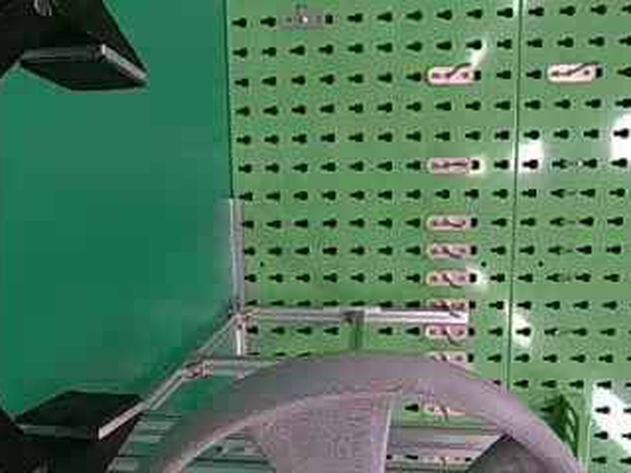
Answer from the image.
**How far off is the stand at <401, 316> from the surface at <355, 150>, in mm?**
~305 millimeters

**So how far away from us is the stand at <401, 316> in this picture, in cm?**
~75.4 centimeters

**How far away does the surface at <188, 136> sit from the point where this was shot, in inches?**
~24.0 inches

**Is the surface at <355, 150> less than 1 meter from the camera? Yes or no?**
Yes

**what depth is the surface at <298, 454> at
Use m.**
~0.233 meters

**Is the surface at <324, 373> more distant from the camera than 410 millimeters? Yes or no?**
No

